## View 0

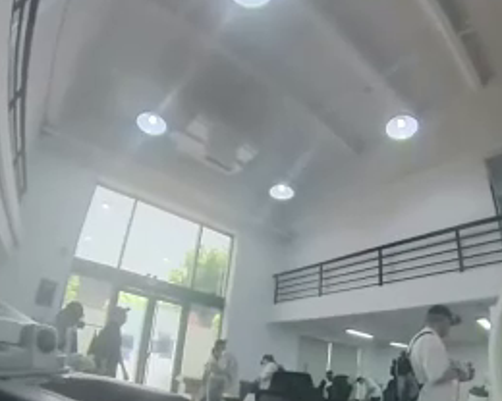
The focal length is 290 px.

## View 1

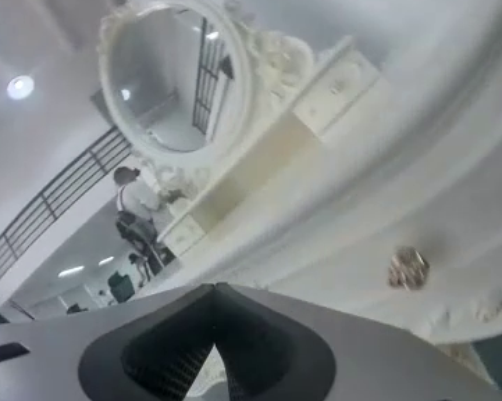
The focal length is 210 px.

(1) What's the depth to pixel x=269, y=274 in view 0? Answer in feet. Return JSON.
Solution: {"answer_ft": 22.6}
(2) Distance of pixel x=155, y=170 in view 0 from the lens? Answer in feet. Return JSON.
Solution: {"answer_ft": 21.3}
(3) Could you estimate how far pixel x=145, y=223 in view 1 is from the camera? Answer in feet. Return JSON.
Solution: {"answer_ft": 5.3}
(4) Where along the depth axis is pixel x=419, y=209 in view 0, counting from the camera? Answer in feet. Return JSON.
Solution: {"answer_ft": 16.2}
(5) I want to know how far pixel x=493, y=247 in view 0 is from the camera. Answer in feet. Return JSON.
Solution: {"answer_ft": 11.9}
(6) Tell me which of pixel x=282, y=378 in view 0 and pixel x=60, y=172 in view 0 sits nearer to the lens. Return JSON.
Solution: {"answer": "pixel x=282, y=378 in view 0"}
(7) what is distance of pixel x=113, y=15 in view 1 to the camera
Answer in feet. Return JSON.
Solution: {"answer_ft": 1.6}
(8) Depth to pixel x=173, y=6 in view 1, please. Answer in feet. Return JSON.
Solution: {"answer_ft": 1.6}
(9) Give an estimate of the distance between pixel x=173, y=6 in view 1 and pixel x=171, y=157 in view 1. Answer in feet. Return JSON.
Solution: {"answer_ft": 1.7}
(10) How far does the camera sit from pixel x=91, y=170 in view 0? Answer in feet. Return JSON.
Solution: {"answer_ft": 18.8}
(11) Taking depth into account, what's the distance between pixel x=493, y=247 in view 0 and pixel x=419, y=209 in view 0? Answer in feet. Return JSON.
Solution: {"answer_ft": 5.0}
